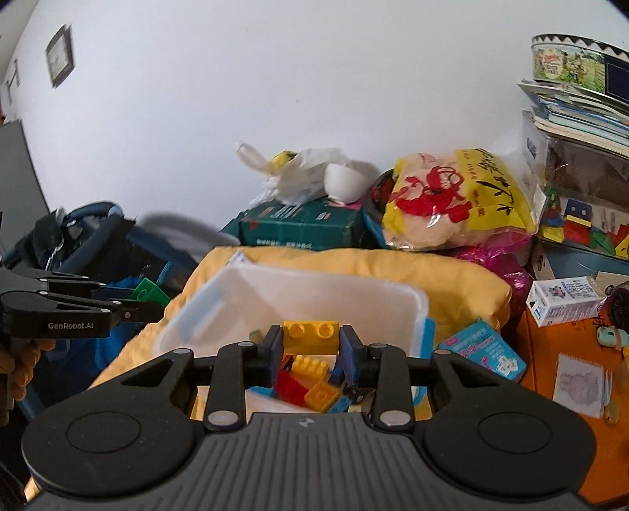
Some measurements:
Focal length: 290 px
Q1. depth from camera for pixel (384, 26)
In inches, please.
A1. 17.5

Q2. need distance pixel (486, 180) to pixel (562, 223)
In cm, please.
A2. 14.5

